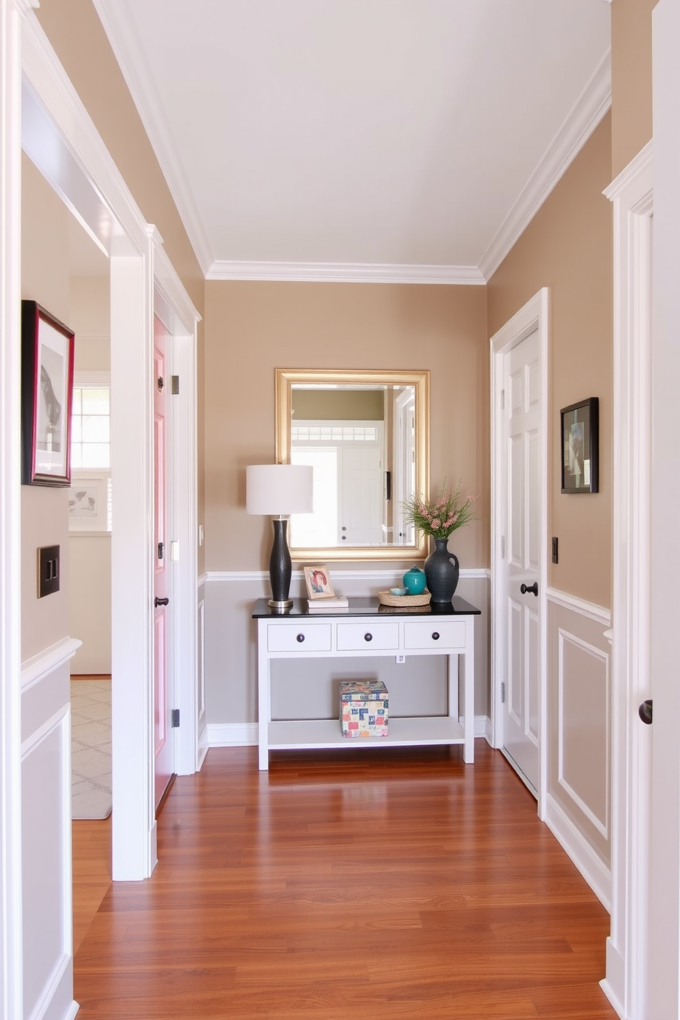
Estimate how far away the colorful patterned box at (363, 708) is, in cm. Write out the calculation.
Opposite edges: (363, 679), (363, 737)
Physical span ~ 30.0 cm
Span in pixels = 737 - 679 = 58 px
Focal length ~ 640 px
Distance from the camera = focal length * physical span / span in pixels = 640 * 30.0 / 58 = 331.0 cm
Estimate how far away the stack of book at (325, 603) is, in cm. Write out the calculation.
Opposite edges: (307, 607), (348, 602)
Physical span ~ 21.1 cm
Span in pixels = sqrt((348 - 307)**2 + (607 - 602)**2) = 41 px
Distance from the camera = focal length * physical span / span in pixels = 640 * 21.1 / 41 = 329.4 cm
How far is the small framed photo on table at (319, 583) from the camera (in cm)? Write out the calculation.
Opposite edges: (319, 565), (319, 600)
Physical span ~ 18.6 cm
Span in pixels = 600 - 565 = 35 px
Distance from the camera = focal length * physical span / span in pixels = 640 * 18.6 / 35 = 340.1 cm
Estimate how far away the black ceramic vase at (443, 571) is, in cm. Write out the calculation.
Opposite edges: (441, 539), (441, 604)
Physical span ~ 35.0 cm
Span in pixels = 604 - 539 = 65 px
Distance from the camera = focal length * physical span / span in pixels = 640 * 35.0 / 65 = 344.6 cm
